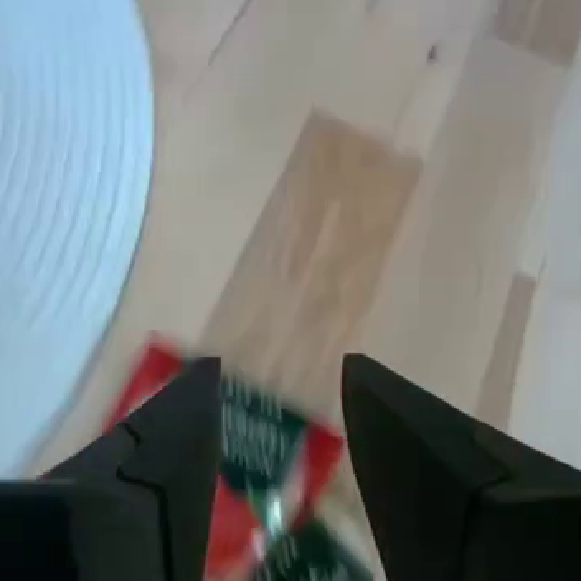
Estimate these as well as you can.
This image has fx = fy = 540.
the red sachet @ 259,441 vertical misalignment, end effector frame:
4 centimetres down
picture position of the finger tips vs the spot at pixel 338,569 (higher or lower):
higher
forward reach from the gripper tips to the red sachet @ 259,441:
3 centimetres
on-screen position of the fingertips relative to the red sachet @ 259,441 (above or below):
above
